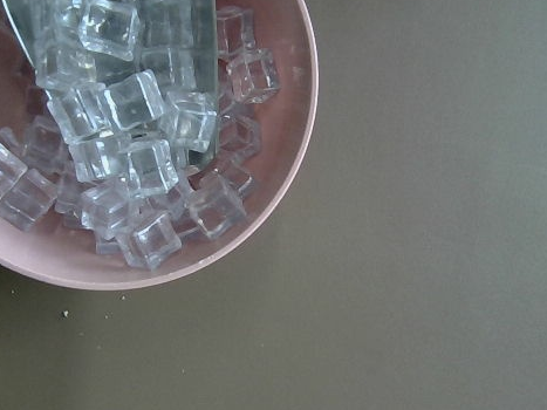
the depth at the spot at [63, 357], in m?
The spot at [63, 357] sits about 0.332 metres away.
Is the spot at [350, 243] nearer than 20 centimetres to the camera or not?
no
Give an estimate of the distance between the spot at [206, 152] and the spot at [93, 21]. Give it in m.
About 0.081 metres.
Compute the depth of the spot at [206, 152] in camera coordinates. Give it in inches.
Approximately 10.7 inches.
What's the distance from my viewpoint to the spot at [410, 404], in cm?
Roughly 36.8 centimetres from the viewpoint.
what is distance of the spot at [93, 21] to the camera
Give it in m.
0.253 metres from the camera.
